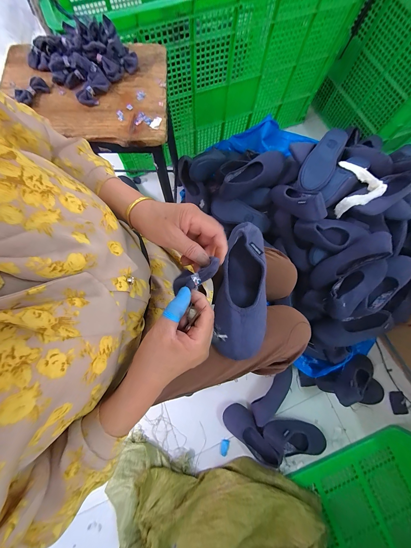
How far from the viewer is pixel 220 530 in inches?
24.25

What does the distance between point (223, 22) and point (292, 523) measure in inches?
60.78

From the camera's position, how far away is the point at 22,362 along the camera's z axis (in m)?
0.155

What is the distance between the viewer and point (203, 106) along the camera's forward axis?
2.724ft

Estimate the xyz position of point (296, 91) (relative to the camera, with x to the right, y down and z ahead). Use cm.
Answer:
(42.1, -84.7, 93.8)

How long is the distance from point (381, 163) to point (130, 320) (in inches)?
36.22

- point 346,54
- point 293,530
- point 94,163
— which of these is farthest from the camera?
point 346,54

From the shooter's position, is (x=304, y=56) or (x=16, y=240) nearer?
(x=16, y=240)

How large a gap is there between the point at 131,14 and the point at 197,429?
4.241 feet

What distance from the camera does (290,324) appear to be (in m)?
0.400

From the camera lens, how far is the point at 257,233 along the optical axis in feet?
1.285

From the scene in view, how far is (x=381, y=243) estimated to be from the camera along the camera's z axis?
0.617 metres

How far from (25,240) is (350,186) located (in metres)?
0.858

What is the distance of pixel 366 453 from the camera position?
76.9 cm

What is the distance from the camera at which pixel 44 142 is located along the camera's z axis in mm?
255

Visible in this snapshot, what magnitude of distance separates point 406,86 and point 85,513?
2046mm

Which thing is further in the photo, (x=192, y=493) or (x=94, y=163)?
(x=192, y=493)

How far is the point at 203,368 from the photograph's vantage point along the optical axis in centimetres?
38.0

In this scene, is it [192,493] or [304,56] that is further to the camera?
[304,56]

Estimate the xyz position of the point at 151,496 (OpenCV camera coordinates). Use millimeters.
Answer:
(-183, 750, 680)

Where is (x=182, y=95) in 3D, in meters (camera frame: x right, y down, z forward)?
(-0.087, -0.677, 0.767)

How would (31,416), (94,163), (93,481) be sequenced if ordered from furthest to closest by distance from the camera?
(94,163), (93,481), (31,416)

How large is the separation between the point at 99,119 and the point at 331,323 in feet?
2.910
